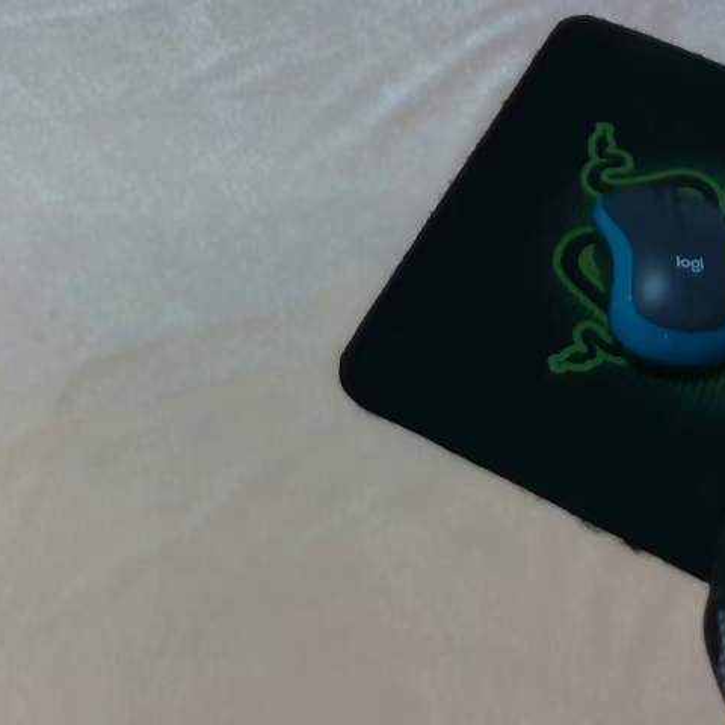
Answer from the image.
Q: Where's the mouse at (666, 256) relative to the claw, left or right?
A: right
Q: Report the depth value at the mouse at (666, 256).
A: 0.376 metres
